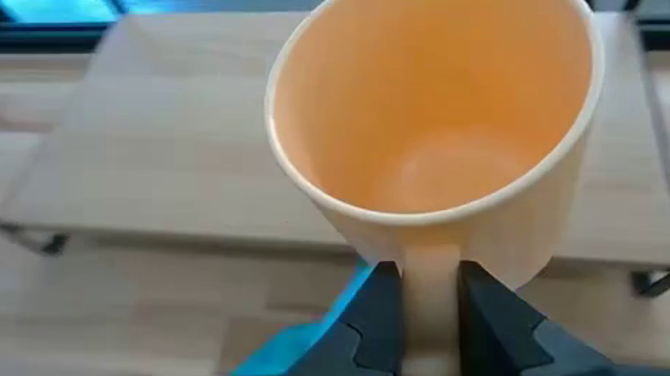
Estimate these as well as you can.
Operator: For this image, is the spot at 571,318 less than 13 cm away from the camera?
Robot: Nope
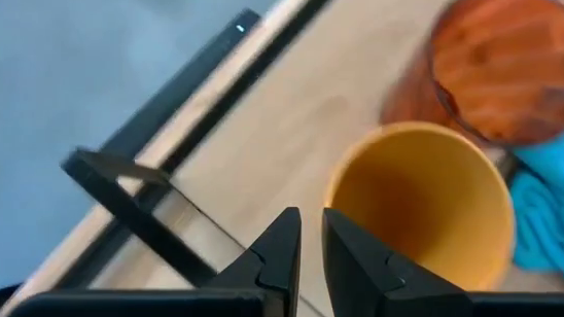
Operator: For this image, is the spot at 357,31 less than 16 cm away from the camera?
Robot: Nope
